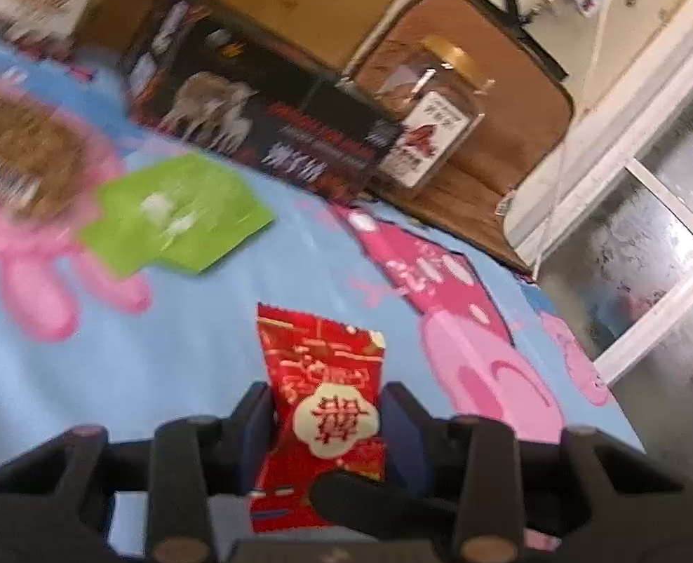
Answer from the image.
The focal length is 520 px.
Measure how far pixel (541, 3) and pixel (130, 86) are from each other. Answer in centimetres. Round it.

approximately 49 cm

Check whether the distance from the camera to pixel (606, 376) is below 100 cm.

yes

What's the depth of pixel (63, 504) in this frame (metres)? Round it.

approximately 0.06 m

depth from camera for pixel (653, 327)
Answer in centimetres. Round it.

approximately 60 cm

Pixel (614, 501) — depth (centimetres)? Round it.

approximately 7 cm

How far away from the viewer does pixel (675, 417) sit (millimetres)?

approximately 560 mm

